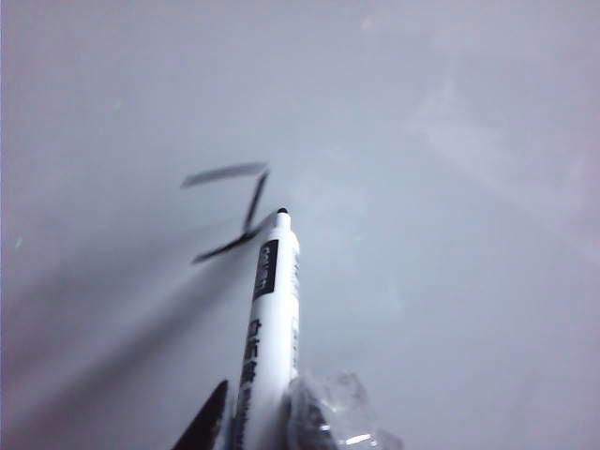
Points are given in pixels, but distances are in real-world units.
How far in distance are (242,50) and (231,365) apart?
0.152 m

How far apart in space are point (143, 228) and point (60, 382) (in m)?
0.101

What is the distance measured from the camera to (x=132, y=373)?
22.3 cm

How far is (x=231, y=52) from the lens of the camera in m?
0.168

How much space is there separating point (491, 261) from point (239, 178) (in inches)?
4.78

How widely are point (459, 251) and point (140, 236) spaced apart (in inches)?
5.77

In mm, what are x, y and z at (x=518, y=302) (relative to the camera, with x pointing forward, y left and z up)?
(208, -104, -38)

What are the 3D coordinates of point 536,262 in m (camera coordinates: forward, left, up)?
(0.197, -0.106, -0.018)

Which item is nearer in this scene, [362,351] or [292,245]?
[292,245]

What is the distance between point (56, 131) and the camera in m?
0.177

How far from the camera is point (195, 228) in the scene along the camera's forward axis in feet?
0.637

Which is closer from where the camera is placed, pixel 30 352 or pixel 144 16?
pixel 144 16

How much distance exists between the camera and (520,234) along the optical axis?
190 millimetres

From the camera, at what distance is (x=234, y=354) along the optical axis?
0.723 ft

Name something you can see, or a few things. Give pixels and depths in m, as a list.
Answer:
- marker pen (272, 300): 0.125 m

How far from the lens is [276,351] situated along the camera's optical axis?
0.360 feet

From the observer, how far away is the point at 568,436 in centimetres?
24.0
